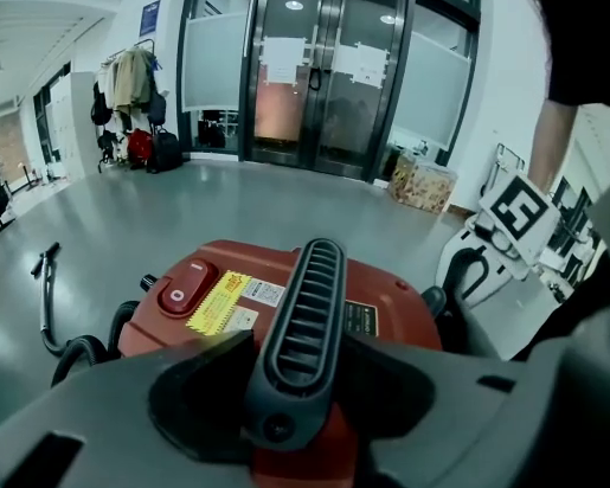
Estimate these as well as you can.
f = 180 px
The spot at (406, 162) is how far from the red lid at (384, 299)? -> Around 204.4 centimetres
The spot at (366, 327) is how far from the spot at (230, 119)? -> Around 253.8 centimetres
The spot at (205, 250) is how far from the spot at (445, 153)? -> Around 280.0 centimetres
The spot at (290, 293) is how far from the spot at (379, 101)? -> Around 234.9 centimetres
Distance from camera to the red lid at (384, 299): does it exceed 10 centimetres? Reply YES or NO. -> YES
